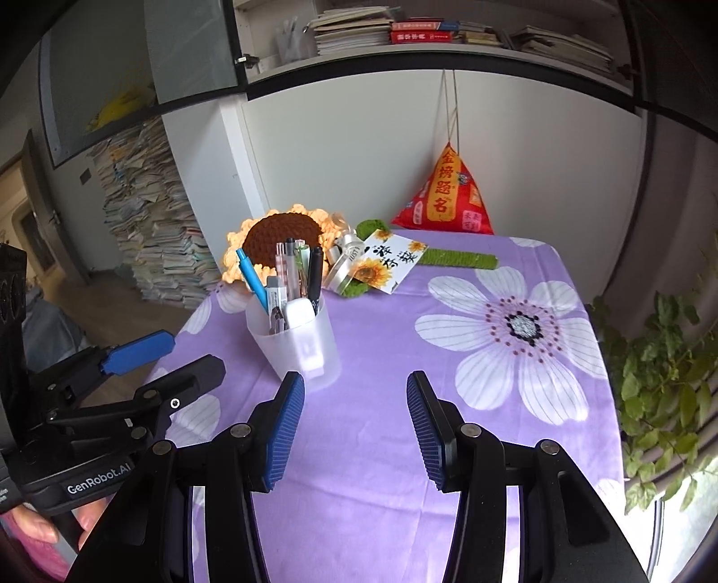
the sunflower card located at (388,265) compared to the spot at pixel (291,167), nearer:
the sunflower card located at (388,265)
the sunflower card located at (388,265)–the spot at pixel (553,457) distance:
12.8 inches
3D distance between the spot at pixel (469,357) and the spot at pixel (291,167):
24.7 inches
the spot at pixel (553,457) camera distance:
2.2 inches
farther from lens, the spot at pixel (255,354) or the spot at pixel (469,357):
the spot at pixel (255,354)
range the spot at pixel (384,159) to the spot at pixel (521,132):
13.1 inches
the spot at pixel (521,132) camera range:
17.4 inches
